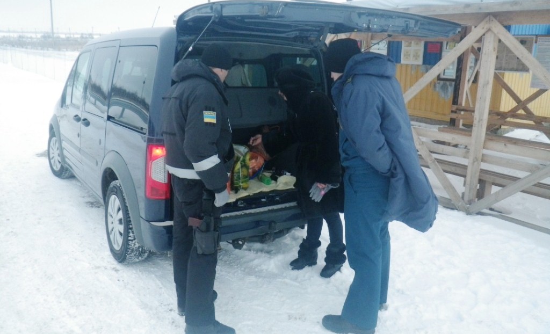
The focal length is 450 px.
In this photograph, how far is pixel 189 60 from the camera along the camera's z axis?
2.79 metres

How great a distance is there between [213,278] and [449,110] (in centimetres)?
922

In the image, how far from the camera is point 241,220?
3248mm

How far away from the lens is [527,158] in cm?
842

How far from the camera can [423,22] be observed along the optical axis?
312 cm

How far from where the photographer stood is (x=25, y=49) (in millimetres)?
49750

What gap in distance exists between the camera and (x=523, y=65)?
9164mm

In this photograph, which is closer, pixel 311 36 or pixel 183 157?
pixel 183 157

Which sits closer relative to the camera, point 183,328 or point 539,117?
point 183,328

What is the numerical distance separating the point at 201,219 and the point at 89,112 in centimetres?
213

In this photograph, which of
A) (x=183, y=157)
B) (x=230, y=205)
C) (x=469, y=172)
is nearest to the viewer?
(x=183, y=157)

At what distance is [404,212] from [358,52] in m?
1.11

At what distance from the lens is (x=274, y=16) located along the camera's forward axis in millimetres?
2627

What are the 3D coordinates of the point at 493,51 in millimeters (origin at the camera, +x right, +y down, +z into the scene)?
(2442, -1289, 5039)

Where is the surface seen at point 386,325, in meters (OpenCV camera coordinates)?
(0.78, 1.10, 3.14)

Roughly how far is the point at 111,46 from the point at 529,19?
173 inches

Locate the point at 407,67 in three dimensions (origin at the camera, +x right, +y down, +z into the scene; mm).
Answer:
(3340, -2490, 11320)

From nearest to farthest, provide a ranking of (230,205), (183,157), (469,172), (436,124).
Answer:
(183,157) < (230,205) < (469,172) < (436,124)

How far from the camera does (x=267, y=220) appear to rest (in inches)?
134

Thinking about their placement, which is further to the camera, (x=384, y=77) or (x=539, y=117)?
(x=539, y=117)

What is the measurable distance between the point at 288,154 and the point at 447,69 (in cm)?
746

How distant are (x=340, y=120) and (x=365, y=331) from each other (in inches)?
55.2

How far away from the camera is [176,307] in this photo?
10.7 ft
